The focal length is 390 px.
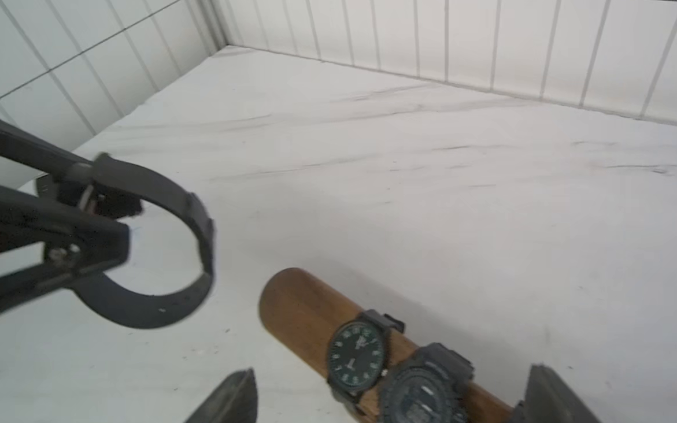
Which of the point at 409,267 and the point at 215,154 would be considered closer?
the point at 409,267

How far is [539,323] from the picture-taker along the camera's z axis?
0.339m

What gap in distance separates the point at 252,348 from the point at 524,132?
41.3cm

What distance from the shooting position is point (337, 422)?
1.084 ft

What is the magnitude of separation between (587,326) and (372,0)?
1.707 ft

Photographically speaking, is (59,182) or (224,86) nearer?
(59,182)

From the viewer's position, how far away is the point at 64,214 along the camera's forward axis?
15.7cm

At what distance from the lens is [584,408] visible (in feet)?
0.248

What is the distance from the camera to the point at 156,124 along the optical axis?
0.677m

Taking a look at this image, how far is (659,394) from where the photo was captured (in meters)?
0.285

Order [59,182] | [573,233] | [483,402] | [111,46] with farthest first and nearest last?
1. [111,46]
2. [573,233]
3. [483,402]
4. [59,182]

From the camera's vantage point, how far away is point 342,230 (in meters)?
0.457

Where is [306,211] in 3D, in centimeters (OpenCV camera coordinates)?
(-3.7, -0.2, 48.9)

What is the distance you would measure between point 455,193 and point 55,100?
0.664 m

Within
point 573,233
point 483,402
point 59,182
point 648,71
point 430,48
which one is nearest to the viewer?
point 59,182

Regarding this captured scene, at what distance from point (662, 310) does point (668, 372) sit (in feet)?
0.178

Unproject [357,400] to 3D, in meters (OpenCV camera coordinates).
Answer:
(0.014, 0.110, 0.259)

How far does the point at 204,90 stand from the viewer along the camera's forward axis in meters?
0.730

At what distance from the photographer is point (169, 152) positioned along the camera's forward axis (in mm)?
621

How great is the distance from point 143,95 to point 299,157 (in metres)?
0.427

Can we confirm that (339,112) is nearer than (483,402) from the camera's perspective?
No

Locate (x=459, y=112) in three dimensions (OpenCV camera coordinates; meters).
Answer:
(0.181, -0.139, 0.552)
